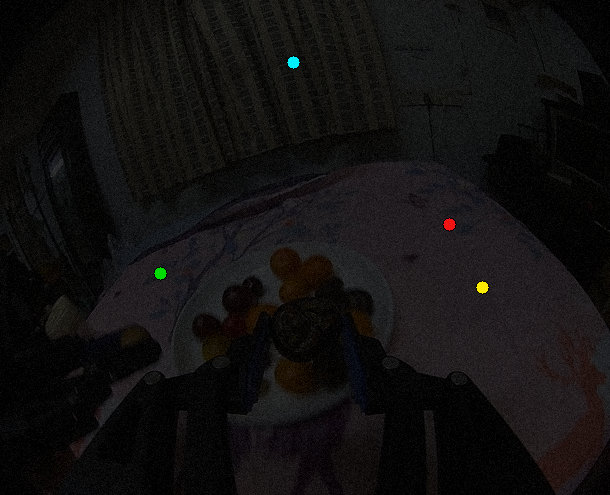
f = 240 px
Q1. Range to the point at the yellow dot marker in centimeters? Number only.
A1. 22.0

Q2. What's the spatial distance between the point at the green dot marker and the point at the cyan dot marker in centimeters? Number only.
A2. 90.7

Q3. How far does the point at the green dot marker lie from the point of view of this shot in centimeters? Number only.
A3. 45.2

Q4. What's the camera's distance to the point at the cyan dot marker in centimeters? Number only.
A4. 70.0

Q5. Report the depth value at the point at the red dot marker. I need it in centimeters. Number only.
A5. 33.1

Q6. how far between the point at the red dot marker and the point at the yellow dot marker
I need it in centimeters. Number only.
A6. 14.6

